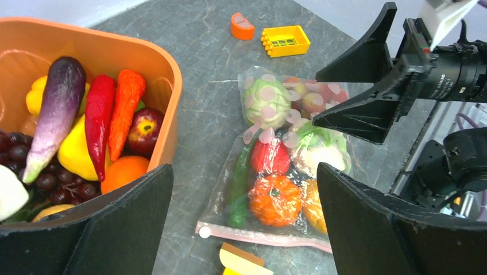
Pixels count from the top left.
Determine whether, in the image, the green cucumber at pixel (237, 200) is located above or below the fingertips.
below
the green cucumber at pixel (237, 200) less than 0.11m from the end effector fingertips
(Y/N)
N
